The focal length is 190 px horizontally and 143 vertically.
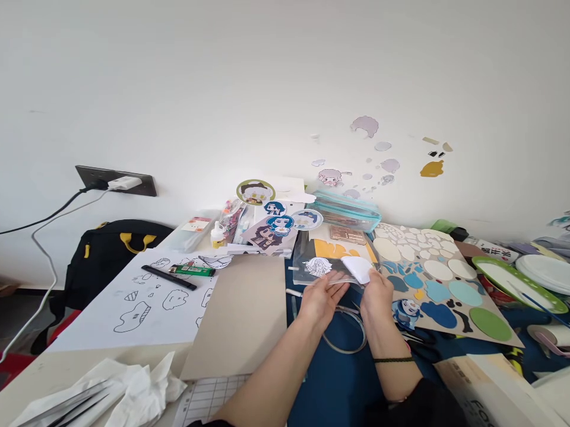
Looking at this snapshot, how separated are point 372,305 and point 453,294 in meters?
0.268

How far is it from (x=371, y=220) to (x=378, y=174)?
177 millimetres

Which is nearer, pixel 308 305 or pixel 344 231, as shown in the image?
pixel 308 305

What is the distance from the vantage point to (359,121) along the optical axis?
410 mm

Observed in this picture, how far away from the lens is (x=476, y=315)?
1.160ft

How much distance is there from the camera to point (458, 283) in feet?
1.374

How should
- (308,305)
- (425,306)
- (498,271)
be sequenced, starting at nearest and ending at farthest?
(308,305)
(425,306)
(498,271)

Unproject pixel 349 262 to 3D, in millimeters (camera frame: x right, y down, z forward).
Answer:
(139, 139, 388)

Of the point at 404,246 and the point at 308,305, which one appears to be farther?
the point at 404,246

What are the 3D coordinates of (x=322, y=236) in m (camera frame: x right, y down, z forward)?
(0.098, 0.076, 0.469)

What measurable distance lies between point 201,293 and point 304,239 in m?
0.256

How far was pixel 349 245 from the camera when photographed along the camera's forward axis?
0.452 meters

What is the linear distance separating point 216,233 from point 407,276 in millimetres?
472

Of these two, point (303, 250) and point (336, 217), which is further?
point (336, 217)

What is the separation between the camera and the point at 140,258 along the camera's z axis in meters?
0.453

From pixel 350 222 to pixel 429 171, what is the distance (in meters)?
0.305

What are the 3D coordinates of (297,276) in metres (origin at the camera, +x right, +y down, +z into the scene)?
(0.027, 0.164, 0.372)

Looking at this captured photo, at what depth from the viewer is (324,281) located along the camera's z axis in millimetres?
357

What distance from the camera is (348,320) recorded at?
351 mm

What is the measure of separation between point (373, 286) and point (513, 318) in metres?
0.431

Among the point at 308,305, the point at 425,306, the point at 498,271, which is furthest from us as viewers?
the point at 498,271

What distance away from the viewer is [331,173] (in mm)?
518

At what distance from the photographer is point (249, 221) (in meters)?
0.421
